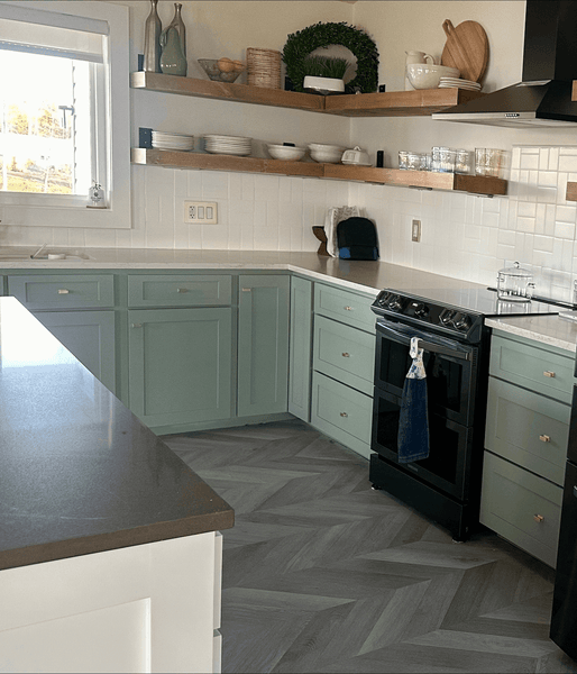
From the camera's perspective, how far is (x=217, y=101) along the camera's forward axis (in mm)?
4484

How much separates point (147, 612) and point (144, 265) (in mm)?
2915

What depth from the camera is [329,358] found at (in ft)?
12.8

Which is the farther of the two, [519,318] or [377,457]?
[377,457]

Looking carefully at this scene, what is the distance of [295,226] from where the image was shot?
15.9 feet

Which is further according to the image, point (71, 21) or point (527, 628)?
point (71, 21)

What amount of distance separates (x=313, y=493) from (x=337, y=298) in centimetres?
97

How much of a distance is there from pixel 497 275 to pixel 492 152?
59cm

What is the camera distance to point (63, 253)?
4055 millimetres

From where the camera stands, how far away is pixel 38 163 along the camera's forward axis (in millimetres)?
4230

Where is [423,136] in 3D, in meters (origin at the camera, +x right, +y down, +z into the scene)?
(0.76, -1.12, 4.25)

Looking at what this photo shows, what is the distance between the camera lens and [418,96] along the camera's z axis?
3.72m

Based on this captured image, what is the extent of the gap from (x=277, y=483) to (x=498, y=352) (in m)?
1.26

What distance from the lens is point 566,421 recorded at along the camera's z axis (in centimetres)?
252

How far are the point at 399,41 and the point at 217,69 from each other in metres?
1.06

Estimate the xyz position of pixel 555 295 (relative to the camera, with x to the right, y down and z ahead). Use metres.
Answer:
(1.18, -0.18, 3.38)

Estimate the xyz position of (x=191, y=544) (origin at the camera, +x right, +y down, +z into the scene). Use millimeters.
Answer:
(-131, 279, 1026)

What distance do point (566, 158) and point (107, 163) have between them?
2.46 m

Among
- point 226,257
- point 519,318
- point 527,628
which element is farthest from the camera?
point 226,257

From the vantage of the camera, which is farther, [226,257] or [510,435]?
[226,257]

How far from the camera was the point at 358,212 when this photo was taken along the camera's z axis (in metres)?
4.79

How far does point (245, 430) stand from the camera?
4.26 m

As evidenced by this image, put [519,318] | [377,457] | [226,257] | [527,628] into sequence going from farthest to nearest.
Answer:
[226,257] → [377,457] → [519,318] → [527,628]
